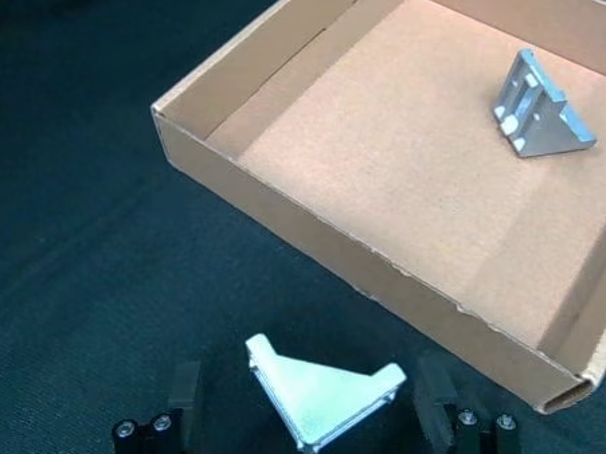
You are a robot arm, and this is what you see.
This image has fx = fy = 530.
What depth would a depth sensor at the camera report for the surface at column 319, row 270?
23.7cm

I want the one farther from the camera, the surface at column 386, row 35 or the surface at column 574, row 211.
The surface at column 386, row 35

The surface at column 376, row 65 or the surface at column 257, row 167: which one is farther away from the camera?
The surface at column 376, row 65

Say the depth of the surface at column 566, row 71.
30.7cm

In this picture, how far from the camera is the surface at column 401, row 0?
33.5cm

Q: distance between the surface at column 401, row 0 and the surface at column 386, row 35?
3.7cm

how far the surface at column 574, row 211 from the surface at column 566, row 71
9.8cm

